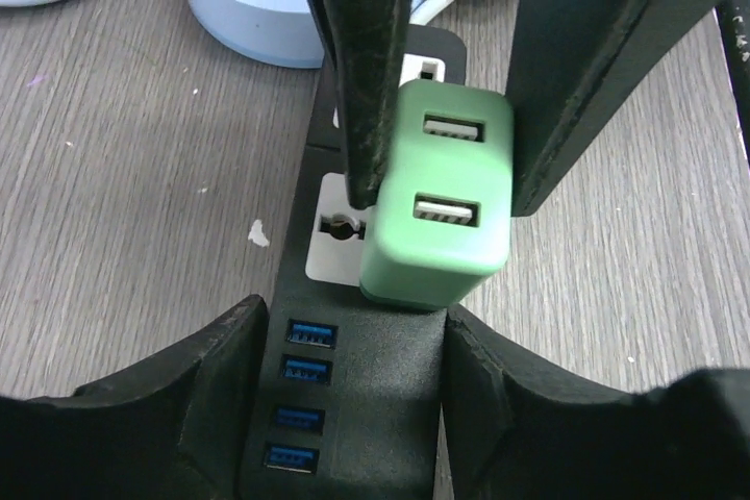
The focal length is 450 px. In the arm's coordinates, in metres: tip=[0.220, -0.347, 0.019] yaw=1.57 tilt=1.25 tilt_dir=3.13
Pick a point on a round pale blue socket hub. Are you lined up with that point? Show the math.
Round pale blue socket hub: pixel (266, 28)
Going straight down, the gripper lands at: (348, 306)
Error right in the picture ≈ -0.031 m
Error up in the picture ≈ 0.103 m
Picture right, in the arm's axes = (cos(yaw), sin(yaw)) = (cos(1.57), sin(1.57)) = (0.001, 1.000)
Picture up, in the arm's axes = (-sin(yaw), cos(yaw)) = (-1.000, 0.001)
Move = error right * picture right + error up * picture up = -0.031 * (0.001, 1.000) + 0.103 * (-1.000, 0.001) = (-0.103, -0.031) m
New position = tip + move = (0.220, -0.347) + (-0.103, -0.031) = (0.117, -0.378) m
Distance to move = sqrt((-0.103)^2 + (-0.031)^2) = 0.108 m
Lined up (within 0.02 m)? 0.108 >= 0.02, so no
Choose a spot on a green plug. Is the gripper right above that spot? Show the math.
Green plug: pixel (438, 228)
Going straight down, the gripper lands at: (348, 306)
Error right in the picture ≈ 0.017 m
Error up in the picture ≈ -0.003 m
Picture right, in the arm's axes = (cos(yaw), sin(yaw)) = (cos(1.57), sin(1.57)) = (0.001, 1.000)
Picture up, in the arm's axes = (-sin(yaw), cos(yaw)) = (-1.000, 0.001)
Move = error right * picture right + error up * picture up = 0.017 * (0.001, 1.000) + (-0.003) * (-1.000, 0.001) = (0.003, 0.017) m
New position = tip + move = (0.220, -0.347) + (0.003, 0.017) = (0.223, -0.330) m
Distance to move = sqrt(0.003^2 + 0.017^2) = 0.017 m
Lined up (within 0.02 m)? 0.017 < 0.02, so yes
